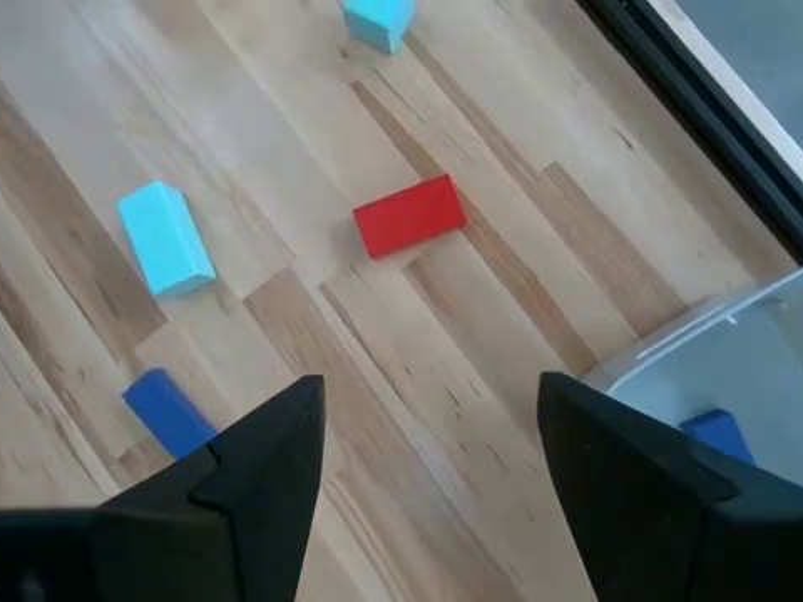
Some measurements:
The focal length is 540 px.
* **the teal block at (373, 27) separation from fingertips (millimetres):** 275
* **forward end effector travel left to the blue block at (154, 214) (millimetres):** 216
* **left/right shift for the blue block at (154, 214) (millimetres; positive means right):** -146
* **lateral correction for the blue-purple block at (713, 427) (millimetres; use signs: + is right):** +171
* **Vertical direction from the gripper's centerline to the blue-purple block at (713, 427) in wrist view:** down
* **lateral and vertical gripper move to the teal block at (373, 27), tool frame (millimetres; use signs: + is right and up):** -19, +96
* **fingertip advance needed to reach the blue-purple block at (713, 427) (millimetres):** 161
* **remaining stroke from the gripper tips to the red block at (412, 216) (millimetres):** 220
